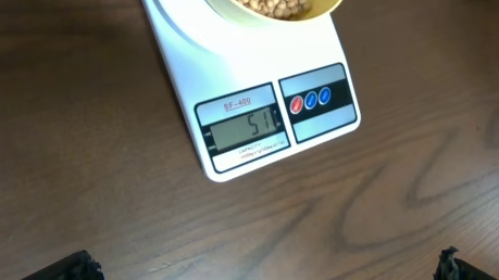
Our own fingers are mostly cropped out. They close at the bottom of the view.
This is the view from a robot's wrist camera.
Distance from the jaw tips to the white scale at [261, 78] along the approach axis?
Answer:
about 21.2 centimetres
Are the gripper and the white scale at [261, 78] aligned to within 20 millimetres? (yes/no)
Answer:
yes
